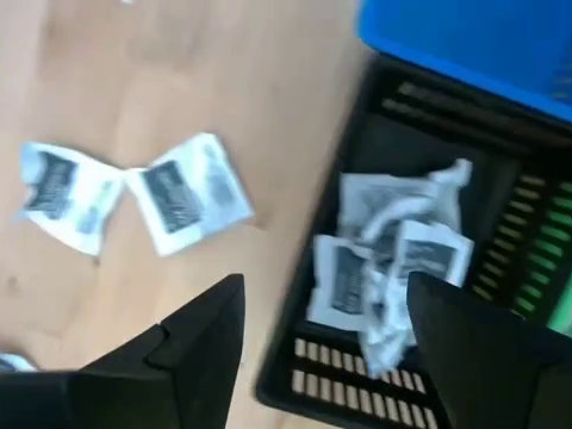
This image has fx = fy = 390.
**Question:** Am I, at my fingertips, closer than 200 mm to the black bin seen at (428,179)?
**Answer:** yep

